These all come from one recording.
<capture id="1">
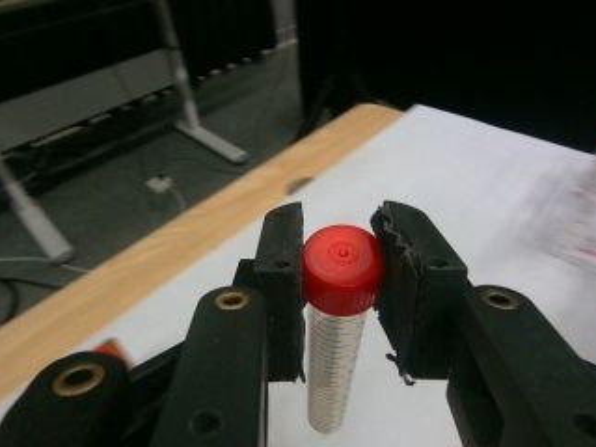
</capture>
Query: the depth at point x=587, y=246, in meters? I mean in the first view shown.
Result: 0.36 metres
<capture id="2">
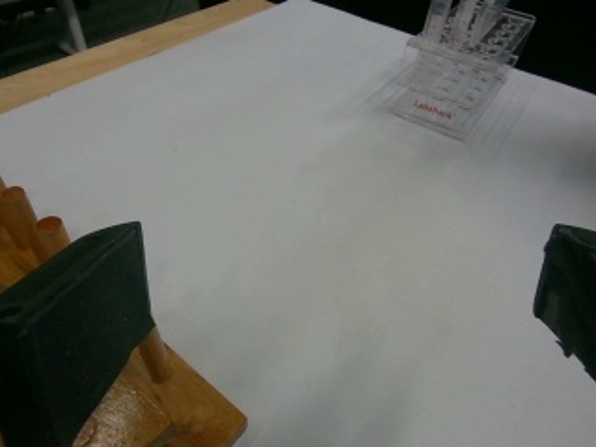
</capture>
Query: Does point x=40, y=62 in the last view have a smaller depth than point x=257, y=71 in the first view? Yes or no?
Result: yes
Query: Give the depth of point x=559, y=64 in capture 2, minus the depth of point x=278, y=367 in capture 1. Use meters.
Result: 0.70 metres
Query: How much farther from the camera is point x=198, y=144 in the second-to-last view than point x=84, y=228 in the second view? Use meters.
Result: 1.54 metres
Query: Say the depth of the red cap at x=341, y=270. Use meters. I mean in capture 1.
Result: 0.09 metres
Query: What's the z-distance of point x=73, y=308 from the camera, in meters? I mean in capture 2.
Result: 0.06 metres
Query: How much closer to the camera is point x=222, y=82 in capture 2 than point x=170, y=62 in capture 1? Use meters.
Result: 1.24 metres
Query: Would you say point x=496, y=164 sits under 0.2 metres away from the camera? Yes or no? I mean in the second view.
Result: no
